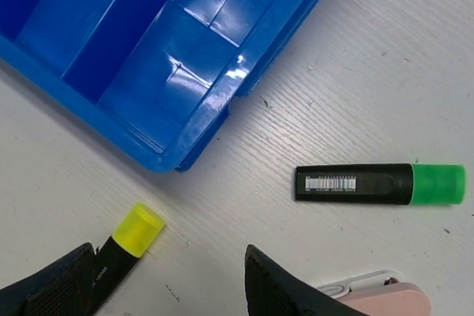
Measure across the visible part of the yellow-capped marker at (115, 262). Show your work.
Real size ≈ 2.6 cm
Edges: (100, 250), (128, 272)
Size in pixels = sqrt((128 - 100)^2 + (272 - 250)^2) = 36 px
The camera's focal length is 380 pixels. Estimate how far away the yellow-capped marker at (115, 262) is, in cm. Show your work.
Depth = focal length * real size / size in pixels = 380 * 2.6 / 36 = 27.4 cm
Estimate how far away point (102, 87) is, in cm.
26.8
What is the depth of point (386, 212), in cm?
25.6
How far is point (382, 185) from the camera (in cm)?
24.1
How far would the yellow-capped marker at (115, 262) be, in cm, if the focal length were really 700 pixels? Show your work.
Depth = focal length * real size / size in pixels = 700 * 2.6 / 36 = 50.6 cm
